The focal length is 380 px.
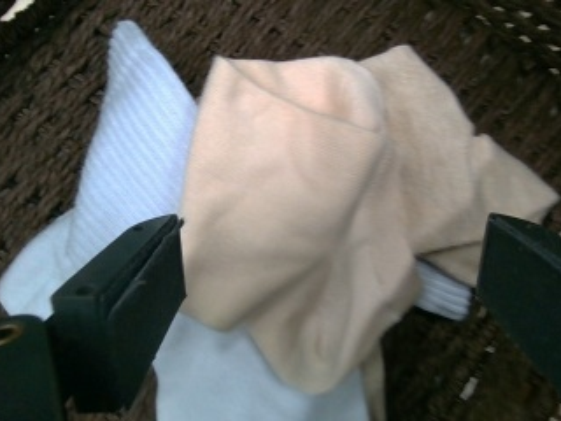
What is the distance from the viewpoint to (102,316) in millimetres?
62

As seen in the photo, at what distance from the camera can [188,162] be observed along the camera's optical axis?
124 mm

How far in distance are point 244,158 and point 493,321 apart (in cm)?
13.2

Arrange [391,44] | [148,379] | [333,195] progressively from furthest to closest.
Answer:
[391,44]
[148,379]
[333,195]

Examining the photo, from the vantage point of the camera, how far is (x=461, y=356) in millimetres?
163

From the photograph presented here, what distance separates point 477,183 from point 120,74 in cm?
13.9

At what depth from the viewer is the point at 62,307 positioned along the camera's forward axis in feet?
0.204

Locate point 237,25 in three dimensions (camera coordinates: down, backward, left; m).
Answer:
(-0.085, -0.175, 0.020)

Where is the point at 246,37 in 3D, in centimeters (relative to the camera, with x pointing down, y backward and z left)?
(-7.9, -17.5, 1.6)

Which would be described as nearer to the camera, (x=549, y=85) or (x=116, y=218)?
(x=116, y=218)

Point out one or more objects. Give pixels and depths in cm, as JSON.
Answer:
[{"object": "pale blue ribbed sock", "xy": [137, 149], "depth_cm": 13.1}]

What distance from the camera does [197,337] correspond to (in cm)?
14.3

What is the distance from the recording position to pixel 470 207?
14.5 cm

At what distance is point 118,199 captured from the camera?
132mm

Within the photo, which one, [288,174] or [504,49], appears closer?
[288,174]

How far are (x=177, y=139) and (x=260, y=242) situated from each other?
0.045 m

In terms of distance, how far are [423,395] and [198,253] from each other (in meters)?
0.116

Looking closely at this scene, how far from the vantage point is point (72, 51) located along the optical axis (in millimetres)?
169
